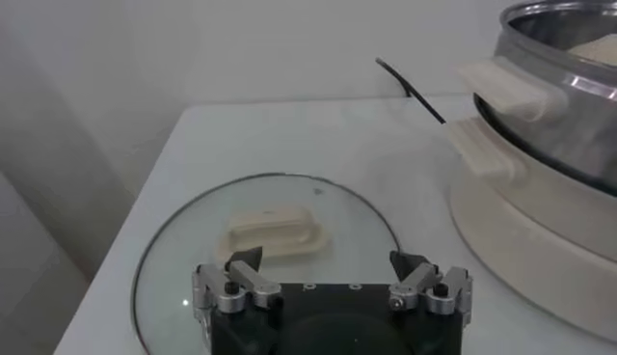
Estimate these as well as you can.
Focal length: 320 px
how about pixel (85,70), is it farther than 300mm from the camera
yes
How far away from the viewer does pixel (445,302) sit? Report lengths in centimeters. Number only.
14.8
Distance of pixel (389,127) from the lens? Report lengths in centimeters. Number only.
54.2
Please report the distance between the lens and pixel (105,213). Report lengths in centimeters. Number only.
77.7
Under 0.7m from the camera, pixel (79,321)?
yes
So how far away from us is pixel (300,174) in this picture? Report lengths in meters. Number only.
0.452
